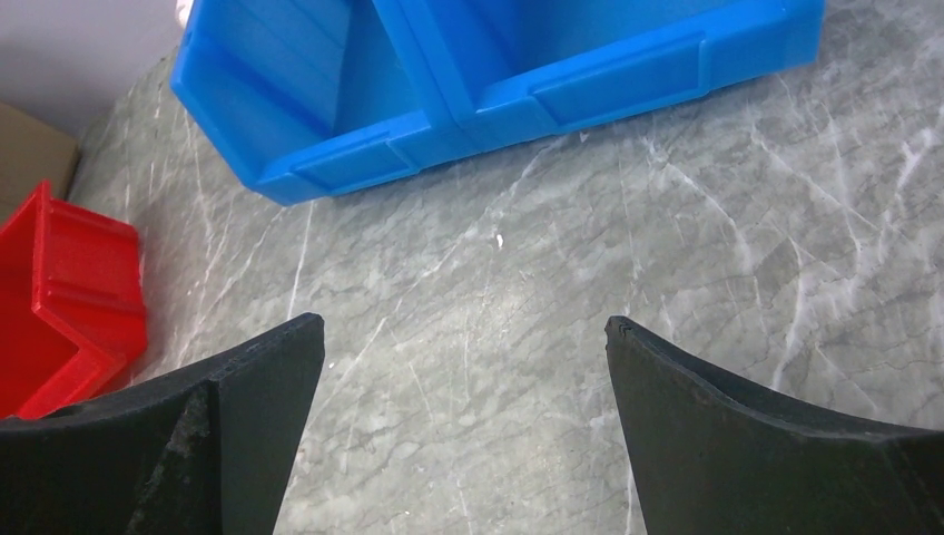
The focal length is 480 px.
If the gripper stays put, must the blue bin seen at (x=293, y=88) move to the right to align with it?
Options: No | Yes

Yes

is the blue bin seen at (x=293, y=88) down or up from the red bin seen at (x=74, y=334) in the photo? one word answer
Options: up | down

up

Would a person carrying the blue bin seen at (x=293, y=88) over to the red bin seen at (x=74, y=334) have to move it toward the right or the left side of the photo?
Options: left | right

left

